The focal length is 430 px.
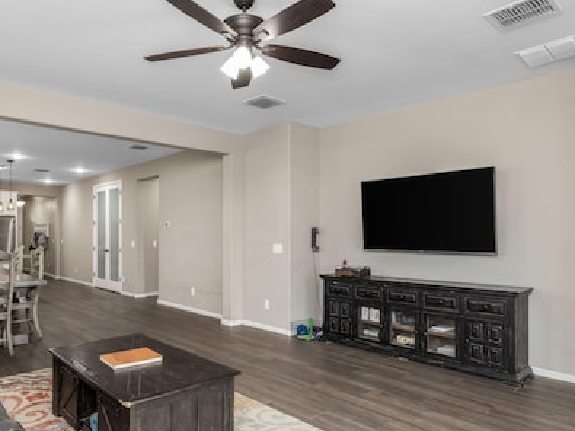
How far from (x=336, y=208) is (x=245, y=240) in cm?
146

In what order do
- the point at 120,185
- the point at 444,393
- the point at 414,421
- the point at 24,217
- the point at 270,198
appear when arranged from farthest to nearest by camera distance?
the point at 24,217 → the point at 120,185 → the point at 270,198 → the point at 444,393 → the point at 414,421

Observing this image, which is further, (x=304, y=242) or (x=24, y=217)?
(x=24, y=217)

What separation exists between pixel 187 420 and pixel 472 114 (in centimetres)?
399

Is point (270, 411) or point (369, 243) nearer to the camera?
point (270, 411)

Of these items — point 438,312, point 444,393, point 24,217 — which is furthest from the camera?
point 24,217

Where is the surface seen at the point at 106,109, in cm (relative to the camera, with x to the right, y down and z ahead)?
(-204, -117, 493)

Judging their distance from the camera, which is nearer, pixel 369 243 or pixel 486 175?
pixel 486 175

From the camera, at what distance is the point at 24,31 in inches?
127

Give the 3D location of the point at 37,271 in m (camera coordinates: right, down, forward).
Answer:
(-3.39, 0.77, 5.70)

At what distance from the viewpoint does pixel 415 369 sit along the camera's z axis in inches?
165

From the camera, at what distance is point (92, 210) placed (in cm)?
1039

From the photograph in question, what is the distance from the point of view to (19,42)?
339 centimetres

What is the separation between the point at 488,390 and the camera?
3.60 meters

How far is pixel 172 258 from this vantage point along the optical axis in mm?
7923

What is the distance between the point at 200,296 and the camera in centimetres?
722

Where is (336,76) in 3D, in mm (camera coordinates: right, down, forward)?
(456, -1284, 4180)

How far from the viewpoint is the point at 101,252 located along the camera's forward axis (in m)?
9.98

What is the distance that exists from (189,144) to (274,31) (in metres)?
3.40

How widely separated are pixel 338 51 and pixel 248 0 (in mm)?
1139

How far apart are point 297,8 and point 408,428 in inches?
106

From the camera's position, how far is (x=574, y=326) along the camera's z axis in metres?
3.85

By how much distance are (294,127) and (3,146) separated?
4928mm
